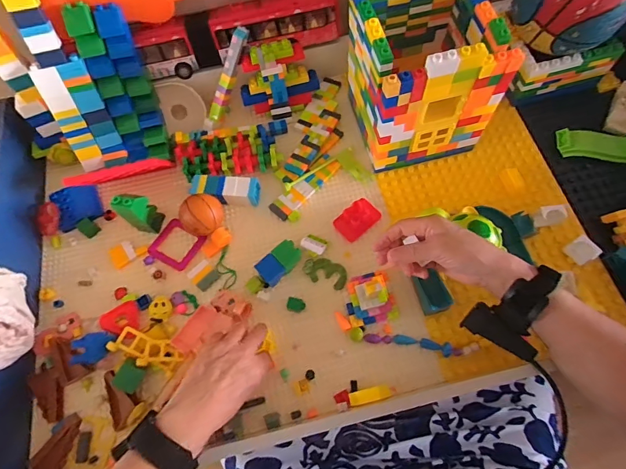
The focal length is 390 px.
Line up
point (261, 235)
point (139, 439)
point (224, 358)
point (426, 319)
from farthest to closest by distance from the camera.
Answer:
point (261, 235), point (426, 319), point (224, 358), point (139, 439)

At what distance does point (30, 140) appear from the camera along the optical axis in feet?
1.97

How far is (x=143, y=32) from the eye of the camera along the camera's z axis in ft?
1.78

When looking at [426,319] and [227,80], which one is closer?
[426,319]

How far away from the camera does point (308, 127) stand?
24.59 inches

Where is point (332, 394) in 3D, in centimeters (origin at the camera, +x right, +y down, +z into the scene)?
(2.5, 19.7, 48.8)

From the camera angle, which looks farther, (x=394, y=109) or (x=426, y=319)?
(x=426, y=319)

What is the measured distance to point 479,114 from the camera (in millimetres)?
502

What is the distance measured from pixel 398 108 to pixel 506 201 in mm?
228

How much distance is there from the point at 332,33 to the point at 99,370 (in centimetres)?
58.4

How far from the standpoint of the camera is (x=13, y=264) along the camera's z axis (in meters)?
0.54

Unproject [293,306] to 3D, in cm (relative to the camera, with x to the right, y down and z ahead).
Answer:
(-2.5, 9.5, 52.1)

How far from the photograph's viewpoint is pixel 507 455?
555 mm

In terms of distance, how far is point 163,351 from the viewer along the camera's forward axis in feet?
1.65

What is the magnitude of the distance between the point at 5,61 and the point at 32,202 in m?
0.21

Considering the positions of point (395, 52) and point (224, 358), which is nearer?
point (224, 358)

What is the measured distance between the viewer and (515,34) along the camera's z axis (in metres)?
0.56

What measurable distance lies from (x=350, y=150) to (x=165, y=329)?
368 mm

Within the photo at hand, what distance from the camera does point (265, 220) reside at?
1.899 ft

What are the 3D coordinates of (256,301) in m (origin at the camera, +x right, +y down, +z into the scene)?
(-0.076, 0.090, 0.534)

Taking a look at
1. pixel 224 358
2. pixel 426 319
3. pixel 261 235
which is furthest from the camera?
pixel 261 235

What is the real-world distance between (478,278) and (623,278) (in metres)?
0.25

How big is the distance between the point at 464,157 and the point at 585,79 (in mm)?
237
